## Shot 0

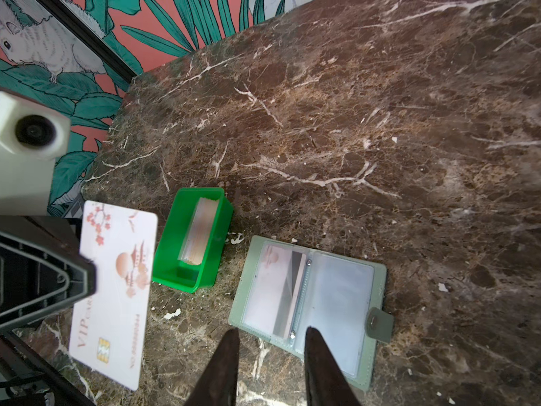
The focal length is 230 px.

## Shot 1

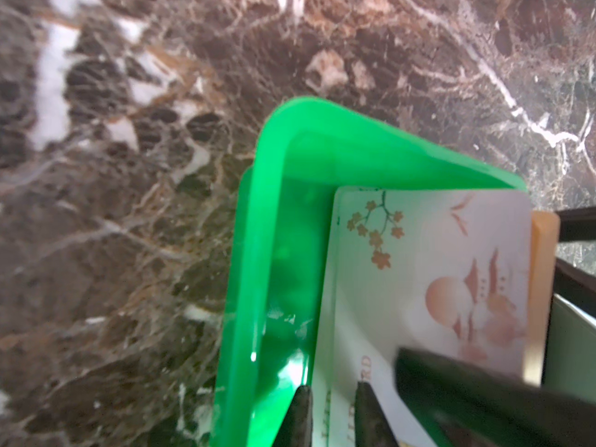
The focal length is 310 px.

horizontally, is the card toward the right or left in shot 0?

left

